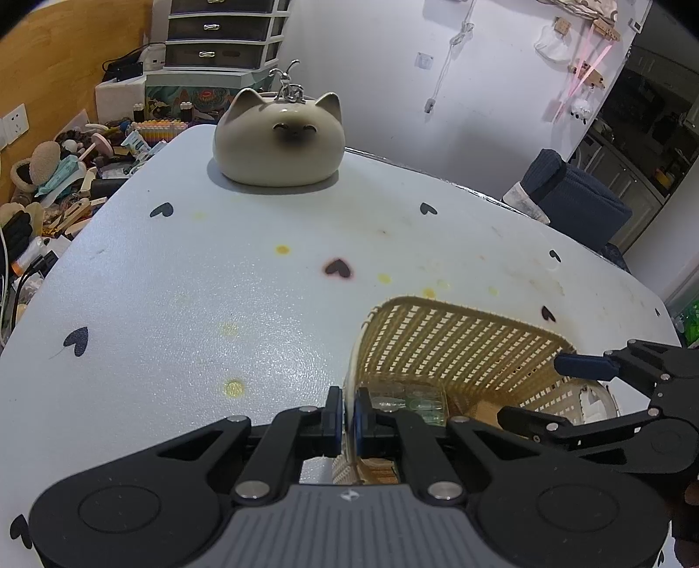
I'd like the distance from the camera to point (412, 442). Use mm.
79 mm
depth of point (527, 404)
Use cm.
25.2 cm
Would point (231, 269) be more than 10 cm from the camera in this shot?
yep
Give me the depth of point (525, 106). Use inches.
33.4 in
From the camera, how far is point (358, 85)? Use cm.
91.1 cm
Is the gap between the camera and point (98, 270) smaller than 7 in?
nope
